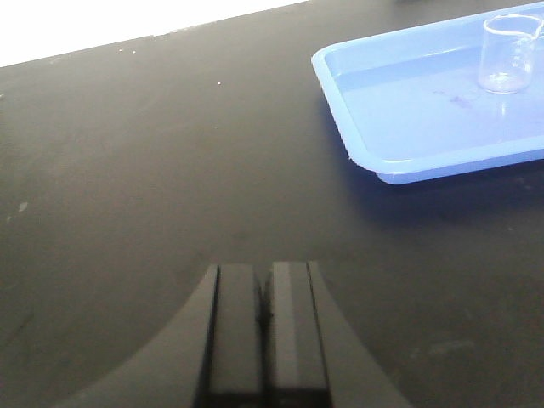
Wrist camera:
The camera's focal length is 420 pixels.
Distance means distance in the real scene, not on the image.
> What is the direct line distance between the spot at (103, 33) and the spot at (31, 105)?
about 0.243 m
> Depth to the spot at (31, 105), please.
about 0.608 m
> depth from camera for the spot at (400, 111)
about 0.400 m
